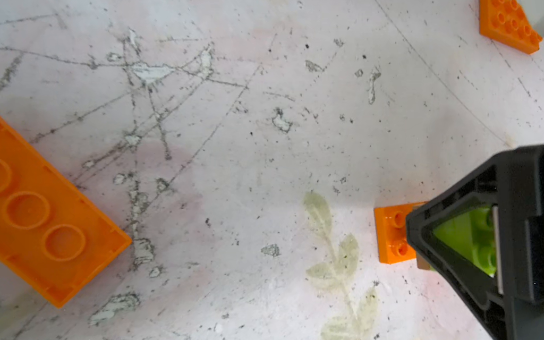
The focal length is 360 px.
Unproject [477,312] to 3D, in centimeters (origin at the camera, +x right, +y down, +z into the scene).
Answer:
(7.8, 5.1, 12.2)

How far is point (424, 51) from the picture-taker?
0.778 feet

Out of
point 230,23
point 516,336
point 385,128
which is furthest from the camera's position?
point 385,128

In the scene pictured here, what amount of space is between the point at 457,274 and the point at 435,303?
95mm

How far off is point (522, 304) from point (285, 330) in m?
0.12

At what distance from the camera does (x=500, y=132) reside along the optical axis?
254mm

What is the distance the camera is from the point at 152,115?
179 mm

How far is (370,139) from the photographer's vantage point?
215 millimetres

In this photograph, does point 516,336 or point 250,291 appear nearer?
point 516,336

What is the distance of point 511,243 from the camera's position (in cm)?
10.0

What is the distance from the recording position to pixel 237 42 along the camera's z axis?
19.6cm

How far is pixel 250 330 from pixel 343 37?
0.16 metres

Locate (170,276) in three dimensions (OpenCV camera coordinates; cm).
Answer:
(-4.4, 4.5, 17.2)

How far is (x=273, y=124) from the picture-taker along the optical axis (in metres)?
0.20

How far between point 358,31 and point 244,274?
15.1 centimetres

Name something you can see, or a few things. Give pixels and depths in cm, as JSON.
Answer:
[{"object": "upside-down orange brick", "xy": [10, 208], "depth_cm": 14.9}]

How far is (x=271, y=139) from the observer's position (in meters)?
0.20

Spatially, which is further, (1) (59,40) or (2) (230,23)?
(2) (230,23)
